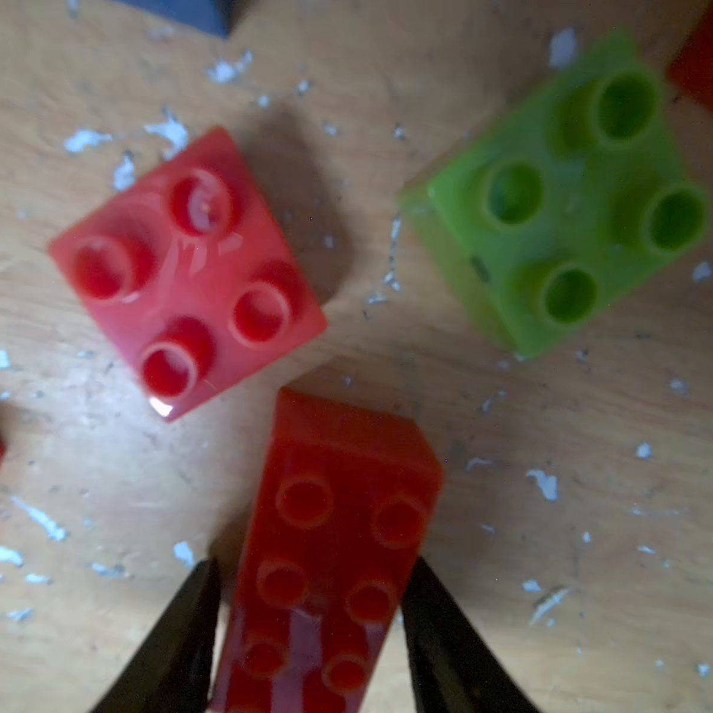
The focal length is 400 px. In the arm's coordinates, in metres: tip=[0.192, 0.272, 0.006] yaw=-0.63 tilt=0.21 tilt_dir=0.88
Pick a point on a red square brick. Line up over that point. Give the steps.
Red square brick: at (192, 271)
Spot straight below the gripper: (301, 582)
Gap right in the image ≈ -0.016 m
Gap up in the image ≈ 0.068 m
Image right, in the arm's axes = (cos(yaw), sin(yaw)) = (cos(-0.63), sin(-0.63)) = (0.808, -0.589)
Image up, in the arm's axes = (-sin(yaw), cos(yaw)) = (0.589, 0.808)
Move = gap right × image right + gap up × image up = -0.016 × (0.808, -0.589) + 0.068 × (0.589, 0.808) = (0.027, 0.064) m
Goal = tip + move = (0.192, 0.272) + (0.027, 0.064) = (0.219, 0.336) m
Length of the move = √(0.027² + 0.064²) = 0.069 m
Lined up already (within 0.02 m)? 0.069 ≥ 0.02, so no
